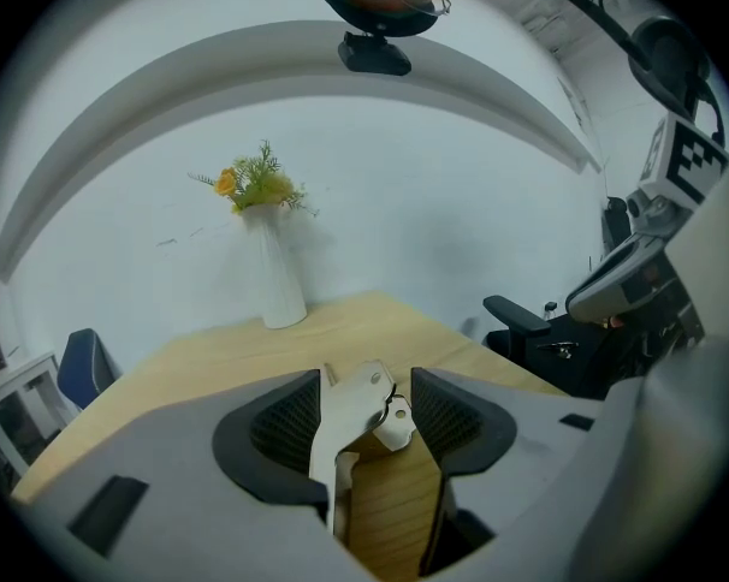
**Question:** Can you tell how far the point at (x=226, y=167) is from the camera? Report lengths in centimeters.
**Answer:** 33.1 cm

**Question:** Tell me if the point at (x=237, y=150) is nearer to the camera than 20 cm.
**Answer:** No

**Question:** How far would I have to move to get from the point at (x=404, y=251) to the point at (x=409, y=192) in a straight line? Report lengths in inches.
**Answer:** 7.0 in

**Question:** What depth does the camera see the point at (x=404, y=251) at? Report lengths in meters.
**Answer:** 0.518 m

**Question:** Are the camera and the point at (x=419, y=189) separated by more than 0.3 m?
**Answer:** Yes

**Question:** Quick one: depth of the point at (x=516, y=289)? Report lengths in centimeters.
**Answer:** 73.6 cm

